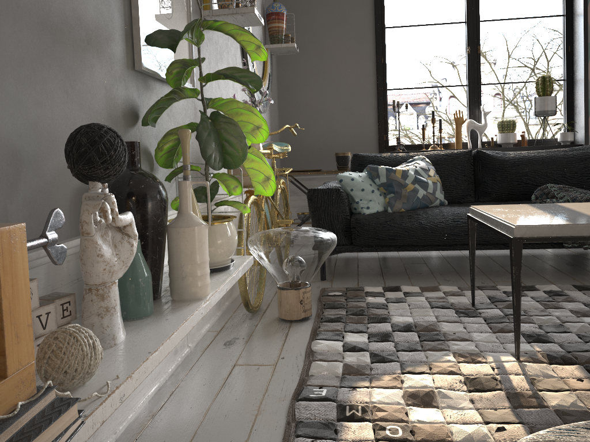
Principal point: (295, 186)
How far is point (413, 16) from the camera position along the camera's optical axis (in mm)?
34404

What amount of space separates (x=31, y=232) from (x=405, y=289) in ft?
6.95

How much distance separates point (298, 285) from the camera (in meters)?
2.39

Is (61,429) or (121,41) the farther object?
(121,41)

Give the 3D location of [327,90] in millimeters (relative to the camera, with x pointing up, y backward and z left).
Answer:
(899, -4761, -304)

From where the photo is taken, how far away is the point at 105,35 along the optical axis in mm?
1519

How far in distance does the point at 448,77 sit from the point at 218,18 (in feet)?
112

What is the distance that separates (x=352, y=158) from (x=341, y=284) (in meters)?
1.04

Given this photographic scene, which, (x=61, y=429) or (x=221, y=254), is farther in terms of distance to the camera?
(x=221, y=254)

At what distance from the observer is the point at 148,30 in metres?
1.79

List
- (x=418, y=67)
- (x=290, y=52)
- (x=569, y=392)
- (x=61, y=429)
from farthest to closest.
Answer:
(x=418, y=67), (x=290, y=52), (x=569, y=392), (x=61, y=429)

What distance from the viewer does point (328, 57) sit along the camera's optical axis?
474cm

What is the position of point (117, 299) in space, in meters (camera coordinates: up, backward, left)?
(-0.25, -1.12, 0.39)

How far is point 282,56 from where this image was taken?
15.7ft

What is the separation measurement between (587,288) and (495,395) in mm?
1467

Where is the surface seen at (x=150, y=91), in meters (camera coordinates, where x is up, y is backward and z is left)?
(0.34, -1.84, 0.52)

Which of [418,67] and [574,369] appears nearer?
[574,369]

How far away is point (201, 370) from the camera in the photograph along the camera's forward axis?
6.22 feet

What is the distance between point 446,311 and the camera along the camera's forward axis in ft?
7.93

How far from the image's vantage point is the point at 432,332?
7.02ft

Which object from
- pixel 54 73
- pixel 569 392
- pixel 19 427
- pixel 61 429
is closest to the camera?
pixel 19 427

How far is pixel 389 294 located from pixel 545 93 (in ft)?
9.31

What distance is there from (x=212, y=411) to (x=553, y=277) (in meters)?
2.32
